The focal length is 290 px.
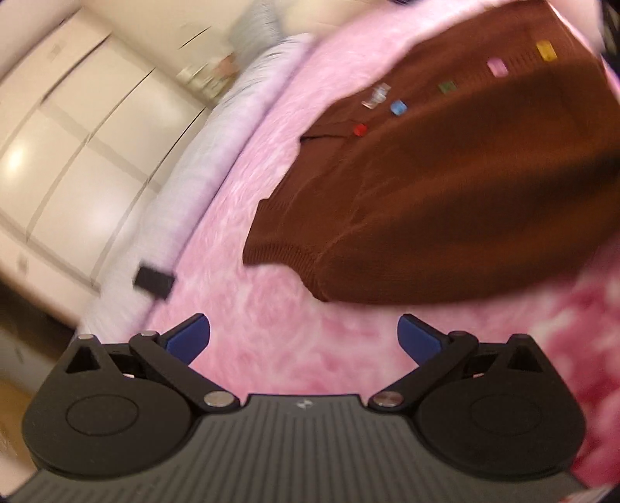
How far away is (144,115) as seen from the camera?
6.515ft

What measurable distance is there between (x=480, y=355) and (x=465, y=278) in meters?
0.09

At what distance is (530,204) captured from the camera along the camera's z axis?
0.13m

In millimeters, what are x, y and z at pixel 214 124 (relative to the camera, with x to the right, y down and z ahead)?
(-354, -485, 1024)

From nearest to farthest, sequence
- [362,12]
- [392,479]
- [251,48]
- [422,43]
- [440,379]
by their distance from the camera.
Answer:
[392,479] < [440,379] < [422,43] < [362,12] < [251,48]

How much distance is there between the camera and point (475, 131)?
187 millimetres

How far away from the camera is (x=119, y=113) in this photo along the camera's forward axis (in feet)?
6.02

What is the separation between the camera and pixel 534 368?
0.196 ft

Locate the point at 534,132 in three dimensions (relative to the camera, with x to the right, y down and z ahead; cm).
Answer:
(16.2, -8.0, 14.2)

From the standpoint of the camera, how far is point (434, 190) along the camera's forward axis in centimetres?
18.6

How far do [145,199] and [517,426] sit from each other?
7.845 ft

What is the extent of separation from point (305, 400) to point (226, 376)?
29.7 cm

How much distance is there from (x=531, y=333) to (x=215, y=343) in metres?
0.38

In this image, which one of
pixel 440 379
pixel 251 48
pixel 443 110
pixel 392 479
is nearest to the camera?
pixel 392 479

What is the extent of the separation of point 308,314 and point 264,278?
0.13m

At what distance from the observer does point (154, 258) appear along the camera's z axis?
0.78 metres

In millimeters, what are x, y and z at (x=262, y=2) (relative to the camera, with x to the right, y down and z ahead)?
(-229, -1338, 1140)

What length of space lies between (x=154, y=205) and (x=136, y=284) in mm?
326

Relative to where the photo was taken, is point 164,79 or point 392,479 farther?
point 164,79

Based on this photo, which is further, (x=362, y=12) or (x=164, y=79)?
(x=164, y=79)

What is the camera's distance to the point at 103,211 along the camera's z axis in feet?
5.85

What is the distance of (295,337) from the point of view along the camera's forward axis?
0.26 metres

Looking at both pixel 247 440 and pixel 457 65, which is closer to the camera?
pixel 247 440
